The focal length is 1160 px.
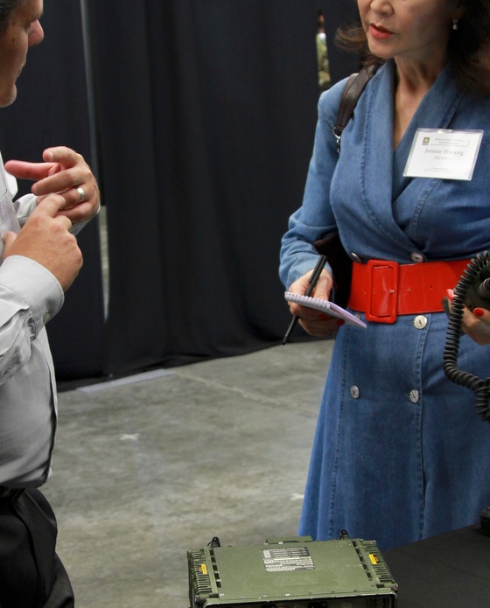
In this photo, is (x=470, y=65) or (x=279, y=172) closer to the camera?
(x=470, y=65)

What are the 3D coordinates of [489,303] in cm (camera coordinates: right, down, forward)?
(33, 0, 157)

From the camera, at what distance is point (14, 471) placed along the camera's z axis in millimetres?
1467

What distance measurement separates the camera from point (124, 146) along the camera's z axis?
5115 mm

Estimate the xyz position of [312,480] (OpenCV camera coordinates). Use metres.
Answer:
(0.12, 0.32, 2.11)

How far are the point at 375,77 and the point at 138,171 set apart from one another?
318 centimetres

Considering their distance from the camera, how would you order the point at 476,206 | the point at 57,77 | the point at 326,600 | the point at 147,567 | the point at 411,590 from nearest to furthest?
the point at 326,600
the point at 411,590
the point at 476,206
the point at 147,567
the point at 57,77

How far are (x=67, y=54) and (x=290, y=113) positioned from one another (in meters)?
1.22

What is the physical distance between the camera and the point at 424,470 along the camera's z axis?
6.37 ft

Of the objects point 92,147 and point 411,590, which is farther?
point 92,147

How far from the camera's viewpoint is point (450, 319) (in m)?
1.63

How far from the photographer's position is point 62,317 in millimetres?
5010

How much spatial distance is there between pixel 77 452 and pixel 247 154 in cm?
190

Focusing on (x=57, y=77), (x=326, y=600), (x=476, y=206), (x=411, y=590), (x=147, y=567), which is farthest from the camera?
(x=57, y=77)

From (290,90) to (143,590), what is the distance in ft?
10.1

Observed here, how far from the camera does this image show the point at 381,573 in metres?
1.31

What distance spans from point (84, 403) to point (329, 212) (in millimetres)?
2866

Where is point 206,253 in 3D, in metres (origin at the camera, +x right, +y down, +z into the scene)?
(-0.18, -0.24, 5.35)

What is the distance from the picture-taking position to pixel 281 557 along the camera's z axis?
1347 mm

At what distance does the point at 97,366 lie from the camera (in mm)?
5122

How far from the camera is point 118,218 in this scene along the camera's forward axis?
5157mm

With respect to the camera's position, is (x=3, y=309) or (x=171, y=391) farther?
(x=171, y=391)

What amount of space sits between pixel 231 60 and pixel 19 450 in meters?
4.16
